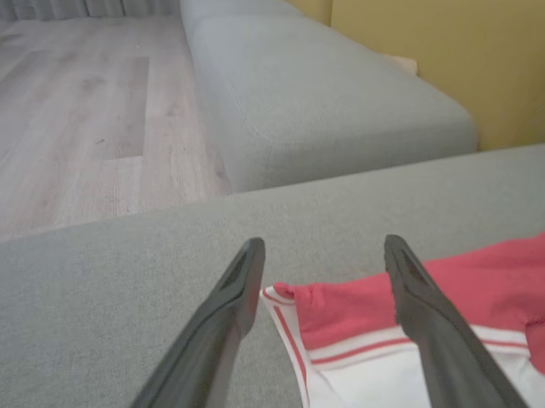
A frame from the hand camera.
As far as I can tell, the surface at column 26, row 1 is 286.4 cm from the camera.
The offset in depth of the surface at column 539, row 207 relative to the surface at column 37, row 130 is -99.3 cm.
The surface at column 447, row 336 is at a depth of 6.0 cm.
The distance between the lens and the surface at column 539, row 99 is 58.5 cm.
